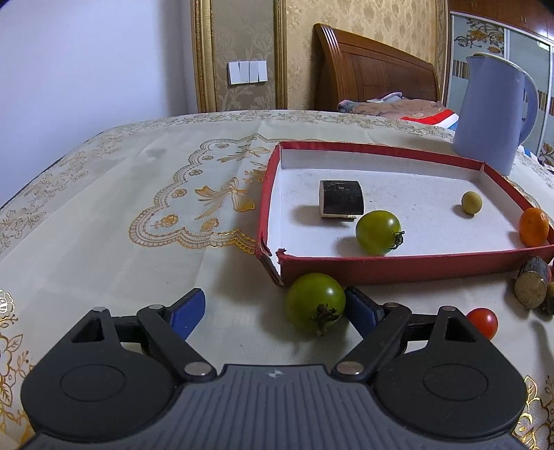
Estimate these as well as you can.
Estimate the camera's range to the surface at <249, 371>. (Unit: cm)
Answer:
The camera is 5.9cm from the surface at <249, 371>.
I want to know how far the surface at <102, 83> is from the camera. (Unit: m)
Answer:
0.611m from the camera.
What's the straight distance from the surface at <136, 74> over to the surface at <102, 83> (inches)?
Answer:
Approximately 5.0in.
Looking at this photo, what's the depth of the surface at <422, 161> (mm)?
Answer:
About 300mm from the camera.
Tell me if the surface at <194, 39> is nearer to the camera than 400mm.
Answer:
Nope.
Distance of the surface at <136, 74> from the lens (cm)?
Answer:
68.0cm.
